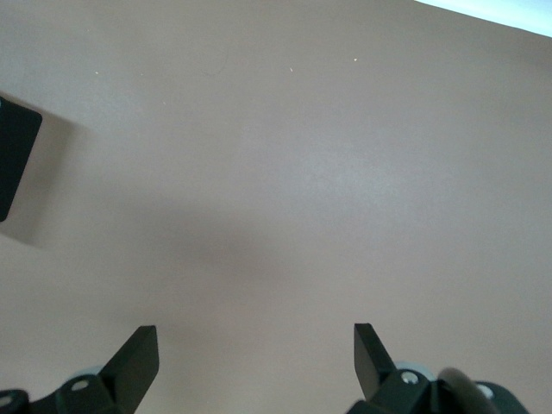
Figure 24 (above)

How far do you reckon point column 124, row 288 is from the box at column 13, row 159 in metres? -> Approx. 0.307 meters
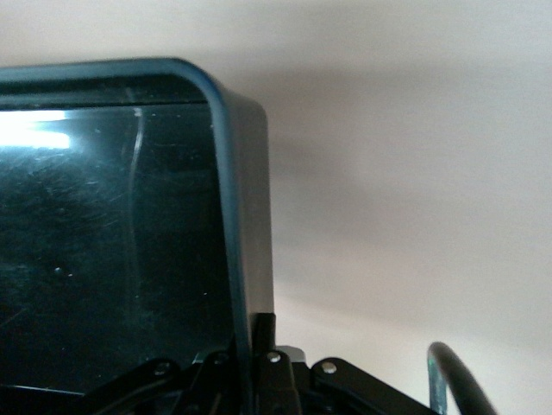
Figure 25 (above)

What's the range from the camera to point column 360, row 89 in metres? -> Approx. 0.273 meters
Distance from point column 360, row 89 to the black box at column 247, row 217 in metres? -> Approx. 0.202 meters
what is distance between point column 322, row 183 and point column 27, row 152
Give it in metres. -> Approx. 0.237 meters
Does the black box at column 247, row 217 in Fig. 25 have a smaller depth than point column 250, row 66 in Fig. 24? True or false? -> True
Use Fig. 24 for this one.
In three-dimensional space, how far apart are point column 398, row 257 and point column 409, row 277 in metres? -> Approx. 0.043 meters
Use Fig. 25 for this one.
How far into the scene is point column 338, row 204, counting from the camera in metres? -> Approx. 0.337 meters
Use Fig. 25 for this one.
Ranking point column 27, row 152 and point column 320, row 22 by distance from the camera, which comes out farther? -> Point column 320, row 22
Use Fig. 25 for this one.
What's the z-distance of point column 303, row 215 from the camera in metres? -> Approx. 0.360 meters
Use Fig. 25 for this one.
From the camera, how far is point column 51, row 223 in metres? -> Approx. 0.218 meters
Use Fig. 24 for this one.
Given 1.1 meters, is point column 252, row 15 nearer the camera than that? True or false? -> True
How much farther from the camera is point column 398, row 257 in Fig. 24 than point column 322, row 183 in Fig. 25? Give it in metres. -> 0.272 meters
